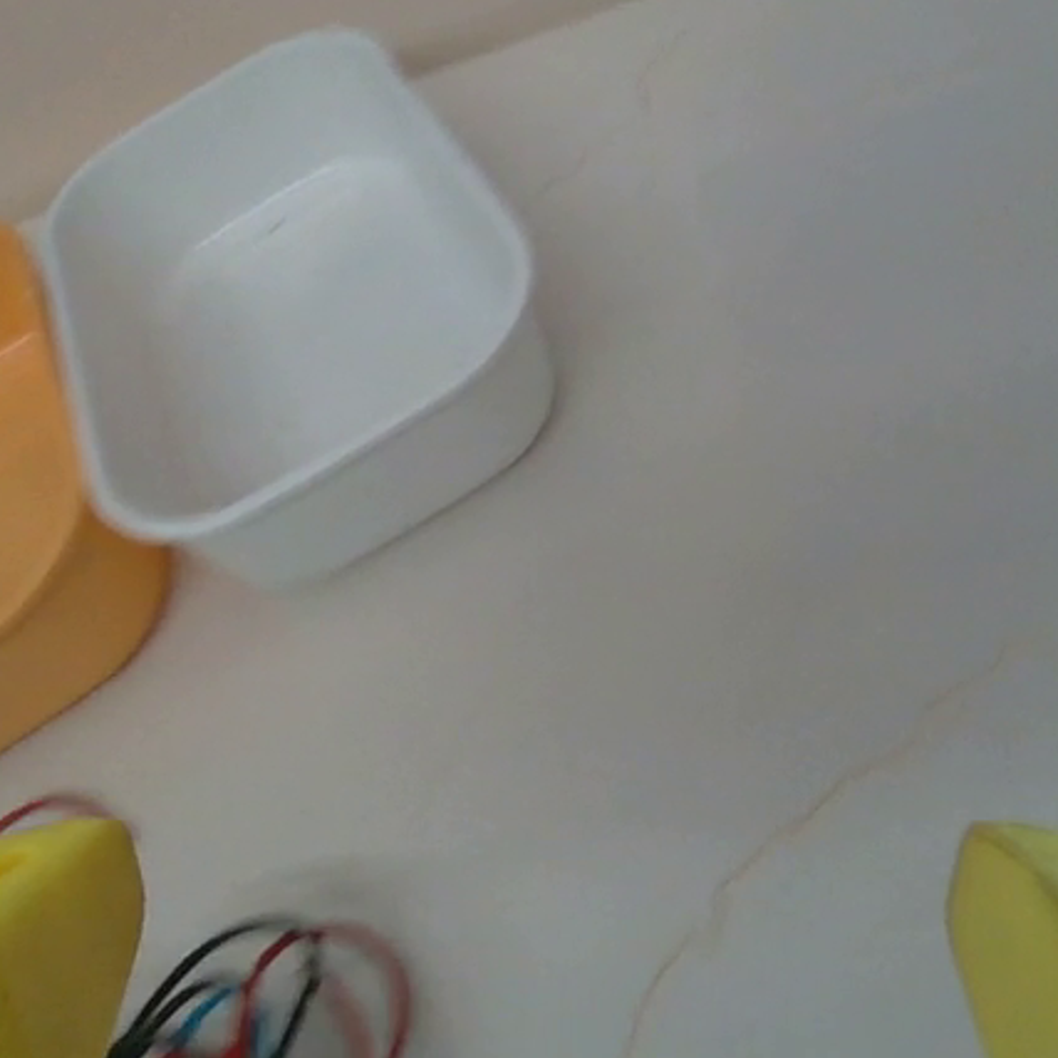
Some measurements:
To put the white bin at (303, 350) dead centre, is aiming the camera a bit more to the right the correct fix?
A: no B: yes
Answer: A
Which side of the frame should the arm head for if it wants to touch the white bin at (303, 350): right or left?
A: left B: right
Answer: A
